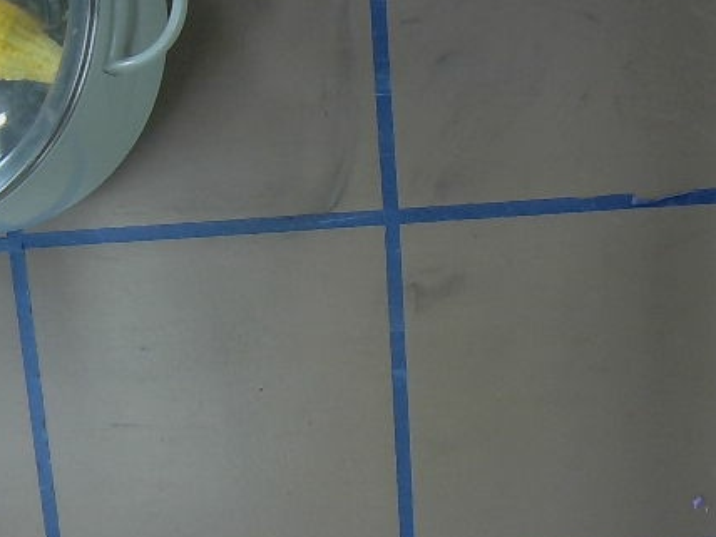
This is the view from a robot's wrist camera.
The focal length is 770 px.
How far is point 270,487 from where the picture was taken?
52.5 cm
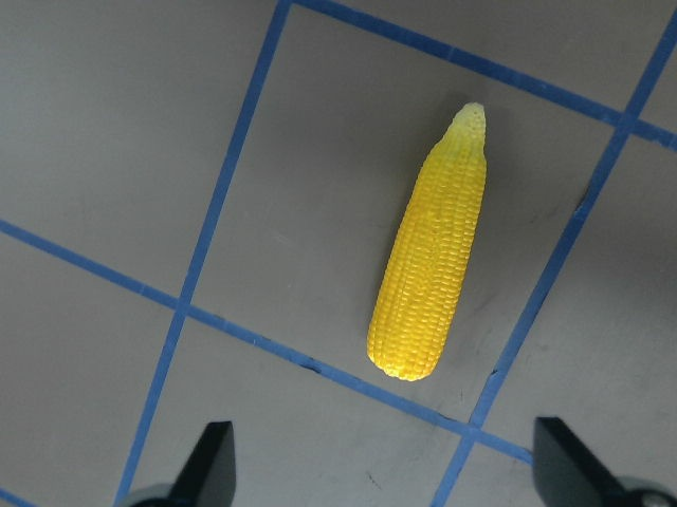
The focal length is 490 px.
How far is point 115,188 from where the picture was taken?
37.1 cm
